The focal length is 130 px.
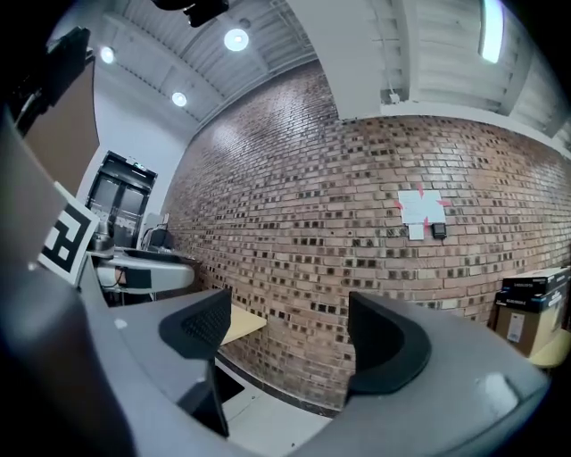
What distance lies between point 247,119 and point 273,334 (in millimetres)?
3091

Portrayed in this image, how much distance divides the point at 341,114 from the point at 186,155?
507.4 cm

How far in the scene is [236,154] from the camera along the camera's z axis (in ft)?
5.801

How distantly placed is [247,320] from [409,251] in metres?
1.141

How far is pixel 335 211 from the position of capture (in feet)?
2.911

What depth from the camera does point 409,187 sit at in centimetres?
67.4

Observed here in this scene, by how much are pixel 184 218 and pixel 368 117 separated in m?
3.080

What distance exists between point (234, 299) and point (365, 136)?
1830mm

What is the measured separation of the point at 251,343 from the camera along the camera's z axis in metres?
0.910

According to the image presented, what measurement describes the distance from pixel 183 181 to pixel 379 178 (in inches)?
159.94

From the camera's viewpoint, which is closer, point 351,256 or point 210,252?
point 351,256

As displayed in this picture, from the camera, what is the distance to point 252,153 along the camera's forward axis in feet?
5.138

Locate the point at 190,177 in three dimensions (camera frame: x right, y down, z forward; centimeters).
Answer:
(-226.3, -116.3, 266.1)

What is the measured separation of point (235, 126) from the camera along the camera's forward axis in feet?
7.300

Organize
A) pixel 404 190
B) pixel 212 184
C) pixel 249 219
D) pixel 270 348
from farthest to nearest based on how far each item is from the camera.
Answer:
pixel 212 184, pixel 249 219, pixel 270 348, pixel 404 190

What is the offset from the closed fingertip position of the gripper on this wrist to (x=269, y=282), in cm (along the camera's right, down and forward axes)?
(-12.6, 37.3, 87.9)

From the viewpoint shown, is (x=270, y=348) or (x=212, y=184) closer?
(x=270, y=348)

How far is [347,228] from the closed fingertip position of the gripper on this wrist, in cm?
81.4

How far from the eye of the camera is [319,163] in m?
1.043

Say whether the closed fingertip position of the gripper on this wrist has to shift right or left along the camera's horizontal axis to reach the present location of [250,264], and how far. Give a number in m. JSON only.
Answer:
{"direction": "left", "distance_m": 0.312}

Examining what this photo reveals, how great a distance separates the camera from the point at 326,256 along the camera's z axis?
838 millimetres

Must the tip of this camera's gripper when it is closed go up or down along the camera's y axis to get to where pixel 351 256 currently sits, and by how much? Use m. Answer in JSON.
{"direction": "down", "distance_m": 0.128}

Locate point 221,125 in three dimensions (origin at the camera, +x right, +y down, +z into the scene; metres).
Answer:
(-1.648, -2.554, 2.731)

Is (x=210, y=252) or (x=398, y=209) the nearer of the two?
(x=398, y=209)

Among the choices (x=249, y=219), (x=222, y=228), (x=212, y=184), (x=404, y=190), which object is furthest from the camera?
(x=212, y=184)

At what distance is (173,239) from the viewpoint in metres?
2.272

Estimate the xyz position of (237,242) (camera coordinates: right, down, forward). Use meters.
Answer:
(-0.482, 0.151, 1.267)
